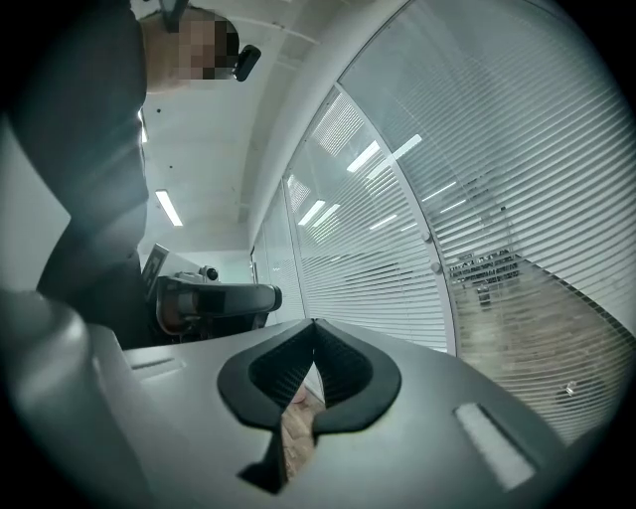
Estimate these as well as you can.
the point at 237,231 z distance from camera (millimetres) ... 3254
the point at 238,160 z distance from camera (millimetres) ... 1816
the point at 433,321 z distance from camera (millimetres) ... 354
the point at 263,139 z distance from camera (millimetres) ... 1628
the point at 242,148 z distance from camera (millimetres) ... 1658
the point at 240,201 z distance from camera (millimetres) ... 2629
